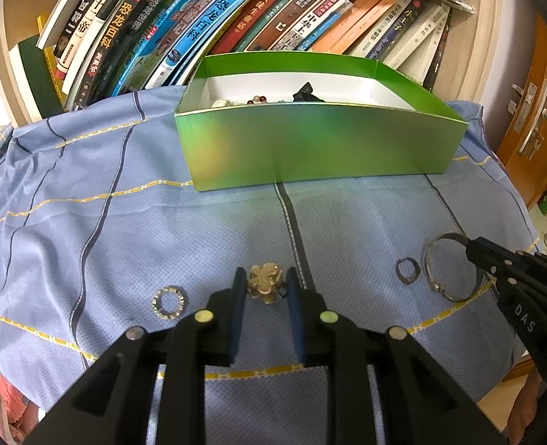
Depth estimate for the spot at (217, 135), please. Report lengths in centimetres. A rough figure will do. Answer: ~14 cm
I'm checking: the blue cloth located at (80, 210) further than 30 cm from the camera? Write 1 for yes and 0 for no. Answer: 0
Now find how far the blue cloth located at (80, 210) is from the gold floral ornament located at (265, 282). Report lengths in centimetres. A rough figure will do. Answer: ~20 cm
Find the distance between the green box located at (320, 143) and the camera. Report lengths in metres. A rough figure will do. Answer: ~0.16 m
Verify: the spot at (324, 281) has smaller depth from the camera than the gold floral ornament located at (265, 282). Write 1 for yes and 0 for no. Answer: 0
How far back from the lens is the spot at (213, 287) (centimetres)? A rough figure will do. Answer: ~14 cm
